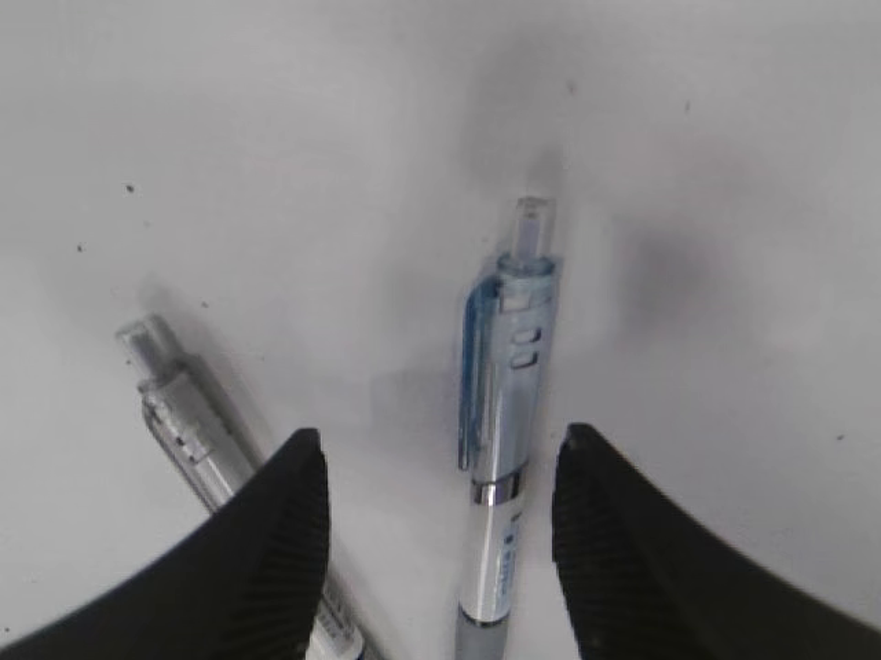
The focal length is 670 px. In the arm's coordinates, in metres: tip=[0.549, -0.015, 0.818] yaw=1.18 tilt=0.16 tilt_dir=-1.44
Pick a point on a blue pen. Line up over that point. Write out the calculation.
Blue pen: at (497, 454)
Spot straight below the gripper: (449, 380)
Gap right in the picture ≈ 0.011 m
Gap up in the picture ≈ -0.012 m
Picture right, in the arm's axes = (cos(yaw), sin(yaw)) = (cos(1.18), sin(1.18)) = (0.381, 0.925)
Picture up, in the arm's axes = (-sin(yaw), cos(yaw)) = (-0.925, 0.381)
Move = gap right × picture right + gap up × picture up = 0.011 × (0.381, 0.925) + (-0.012) × (-0.925, 0.381) = (0.015, 0.006) m
Goal = tip + move = (0.549, -0.015) + (0.015, 0.006) = (0.564, -0.009) m
Distance to move = √(0.015² + 0.006²) = 0.016 m
Lined up before the move (within 0.02 m)? 0.016 < 0.02, so yes
